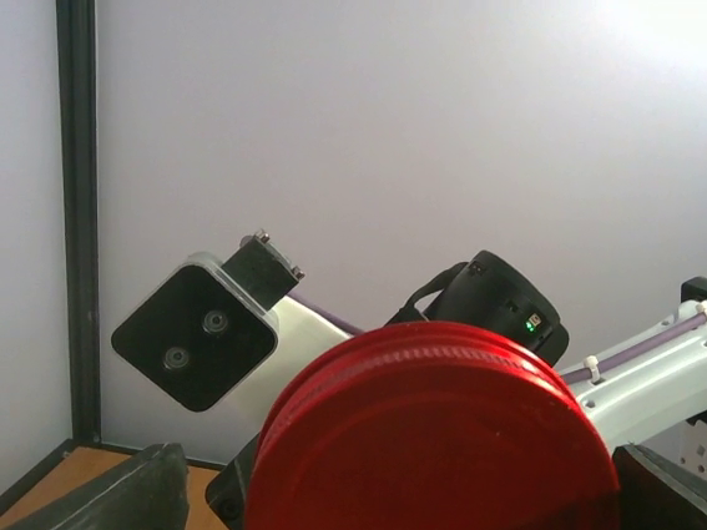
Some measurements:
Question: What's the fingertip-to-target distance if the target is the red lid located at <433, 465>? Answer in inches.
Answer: The red lid located at <433, 465> is 0.9 inches away.

